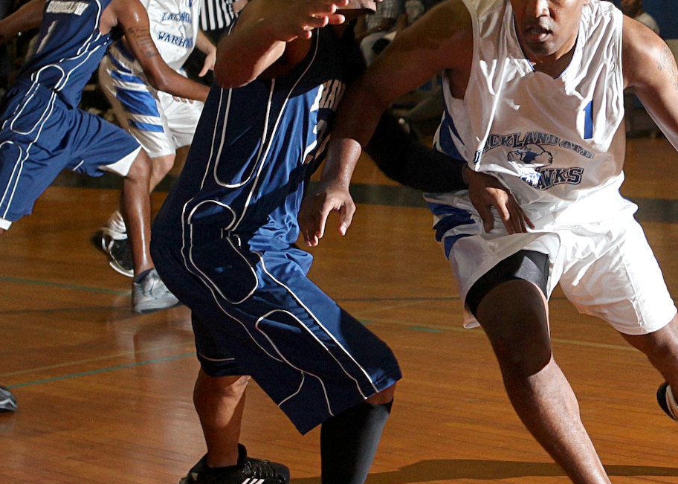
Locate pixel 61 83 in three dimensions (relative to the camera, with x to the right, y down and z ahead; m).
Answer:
(-1.14, -0.65, 5.70)

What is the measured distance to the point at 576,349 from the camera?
16.6 ft

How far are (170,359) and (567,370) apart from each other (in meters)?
1.50

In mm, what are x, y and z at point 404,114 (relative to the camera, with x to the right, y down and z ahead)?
(652, -1259, 13495)

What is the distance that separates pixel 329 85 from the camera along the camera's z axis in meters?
2.94

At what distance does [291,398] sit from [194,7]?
500 cm

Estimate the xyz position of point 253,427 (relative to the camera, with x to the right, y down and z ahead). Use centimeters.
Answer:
(-26, 57, 418)

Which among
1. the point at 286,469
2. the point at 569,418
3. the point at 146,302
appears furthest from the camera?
the point at 146,302

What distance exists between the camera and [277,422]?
13.9 ft

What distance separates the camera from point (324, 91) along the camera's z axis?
9.63 feet

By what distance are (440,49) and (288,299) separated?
0.69 meters

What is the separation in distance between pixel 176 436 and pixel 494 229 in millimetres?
1422

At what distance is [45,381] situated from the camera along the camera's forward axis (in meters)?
4.91

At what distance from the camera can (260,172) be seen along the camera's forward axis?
291 centimetres

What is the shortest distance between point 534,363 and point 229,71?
2.86ft

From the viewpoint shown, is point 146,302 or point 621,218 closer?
point 621,218

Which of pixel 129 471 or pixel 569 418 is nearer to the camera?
pixel 569 418

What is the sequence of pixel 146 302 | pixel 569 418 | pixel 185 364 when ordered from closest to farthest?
1. pixel 569 418
2. pixel 185 364
3. pixel 146 302

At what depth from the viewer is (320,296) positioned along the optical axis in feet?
9.54

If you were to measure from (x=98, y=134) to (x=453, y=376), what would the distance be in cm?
205

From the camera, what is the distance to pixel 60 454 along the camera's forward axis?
396 centimetres

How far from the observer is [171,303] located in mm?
6157
